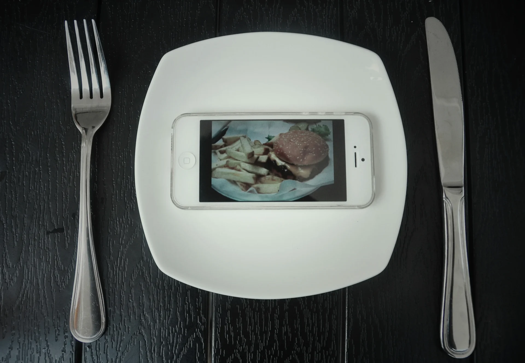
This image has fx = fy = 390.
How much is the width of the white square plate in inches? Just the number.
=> 7
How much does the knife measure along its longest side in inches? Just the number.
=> 8
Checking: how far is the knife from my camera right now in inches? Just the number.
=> 10
